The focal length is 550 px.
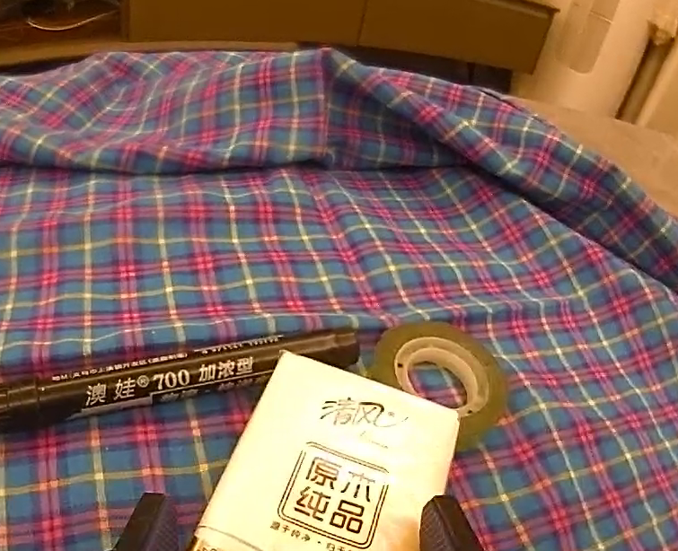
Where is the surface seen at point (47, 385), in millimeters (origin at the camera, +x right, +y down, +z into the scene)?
(-82, 29, 139)

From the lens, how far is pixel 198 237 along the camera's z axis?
217 millimetres

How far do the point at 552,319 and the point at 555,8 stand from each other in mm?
1530

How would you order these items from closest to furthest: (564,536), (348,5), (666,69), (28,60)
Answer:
(564,536)
(28,60)
(348,5)
(666,69)

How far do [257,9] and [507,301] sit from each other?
1.177 m

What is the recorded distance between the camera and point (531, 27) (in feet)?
4.642

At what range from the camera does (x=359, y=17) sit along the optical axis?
127.8cm

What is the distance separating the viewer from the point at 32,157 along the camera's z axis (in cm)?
22.6

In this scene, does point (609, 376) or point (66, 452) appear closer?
point (66, 452)

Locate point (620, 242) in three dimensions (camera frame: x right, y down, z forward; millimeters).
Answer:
(143, -21, 257)

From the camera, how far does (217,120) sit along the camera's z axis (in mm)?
262

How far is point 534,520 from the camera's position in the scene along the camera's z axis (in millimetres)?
151

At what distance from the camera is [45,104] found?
0.855 ft

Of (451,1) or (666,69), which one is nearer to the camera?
(451,1)

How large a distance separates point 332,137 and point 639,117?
175.0 centimetres

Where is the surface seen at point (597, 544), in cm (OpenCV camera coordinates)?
(8.5, 8.1, 14.8)

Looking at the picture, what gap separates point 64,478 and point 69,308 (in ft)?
0.218

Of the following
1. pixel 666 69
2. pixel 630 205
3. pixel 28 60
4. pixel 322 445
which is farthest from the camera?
pixel 666 69

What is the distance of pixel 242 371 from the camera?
16.1 cm

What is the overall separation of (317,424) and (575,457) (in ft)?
0.325

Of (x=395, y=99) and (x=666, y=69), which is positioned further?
(x=666, y=69)

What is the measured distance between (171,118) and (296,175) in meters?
0.077

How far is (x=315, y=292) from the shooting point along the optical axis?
0.207 metres
